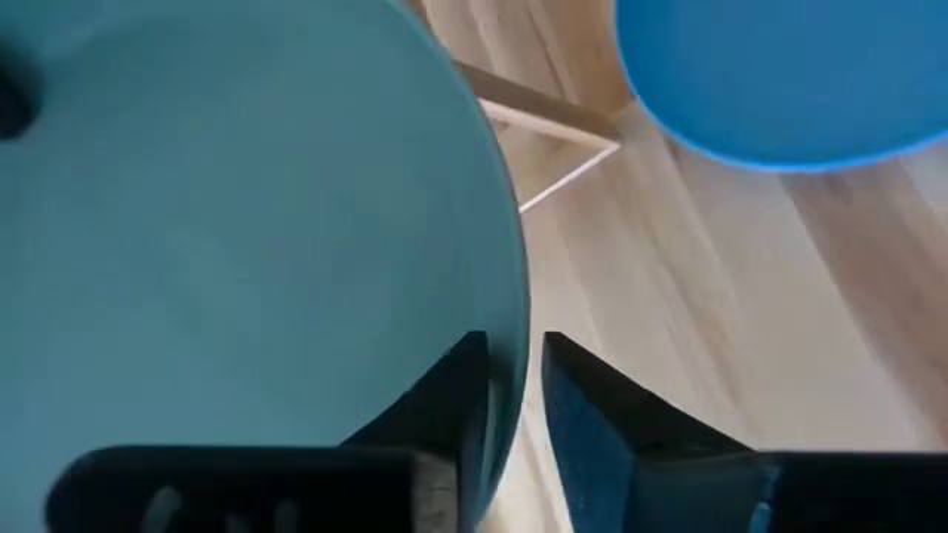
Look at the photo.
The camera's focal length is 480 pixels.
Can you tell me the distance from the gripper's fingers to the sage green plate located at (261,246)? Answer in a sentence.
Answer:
The Euclidean distance from the gripper fingertips to the sage green plate located at (261,246) is 7.7 cm.
